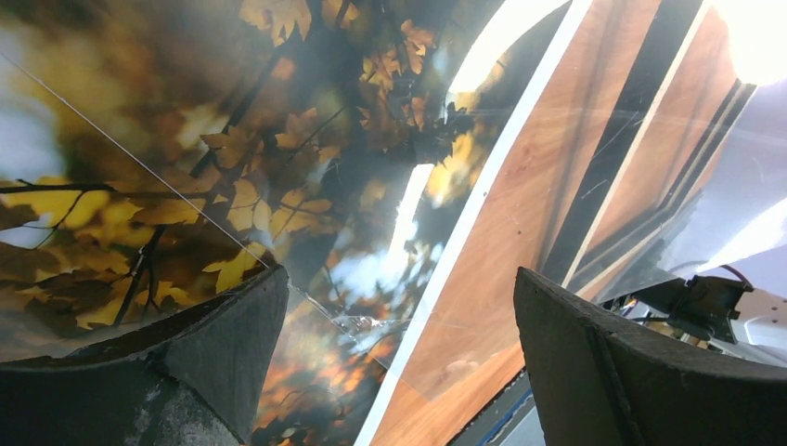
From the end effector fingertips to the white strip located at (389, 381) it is 0.125 meters.
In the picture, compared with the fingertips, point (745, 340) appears lower.
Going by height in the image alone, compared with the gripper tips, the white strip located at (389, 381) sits lower.
